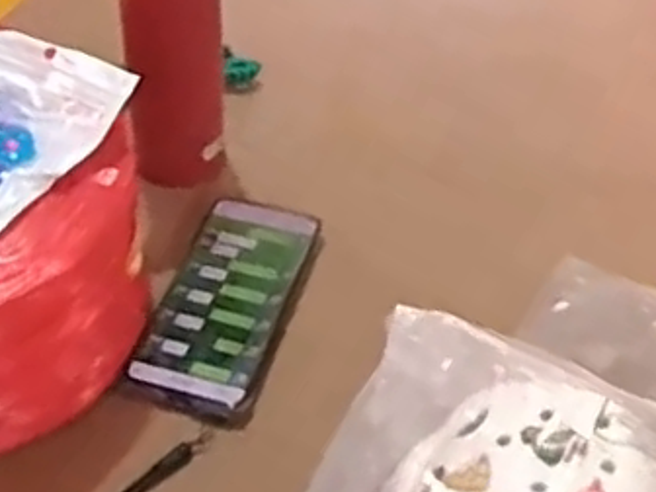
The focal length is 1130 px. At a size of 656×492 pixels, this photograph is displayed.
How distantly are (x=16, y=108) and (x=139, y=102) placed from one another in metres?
0.106

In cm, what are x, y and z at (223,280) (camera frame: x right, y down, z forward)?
(-6.6, 2.1, 71.2)

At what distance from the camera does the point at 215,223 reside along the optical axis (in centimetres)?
74.6

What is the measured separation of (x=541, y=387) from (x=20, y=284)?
0.867 feet

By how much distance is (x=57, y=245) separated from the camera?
573mm

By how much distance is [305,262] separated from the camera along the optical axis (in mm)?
728

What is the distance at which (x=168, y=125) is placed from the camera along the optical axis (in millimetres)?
733

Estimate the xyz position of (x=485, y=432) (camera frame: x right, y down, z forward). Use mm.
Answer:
(77, 91, 568)

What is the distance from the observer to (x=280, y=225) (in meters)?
0.749

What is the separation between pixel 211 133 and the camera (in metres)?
0.773

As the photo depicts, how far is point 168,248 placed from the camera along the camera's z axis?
776 millimetres

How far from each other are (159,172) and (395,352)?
0.735 ft

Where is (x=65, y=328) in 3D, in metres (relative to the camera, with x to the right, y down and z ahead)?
(-0.141, 0.044, 0.602)

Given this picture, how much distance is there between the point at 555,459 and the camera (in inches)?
21.01

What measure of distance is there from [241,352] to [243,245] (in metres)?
0.084

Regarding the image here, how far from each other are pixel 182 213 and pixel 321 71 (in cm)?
18.1

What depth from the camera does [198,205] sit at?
779 mm
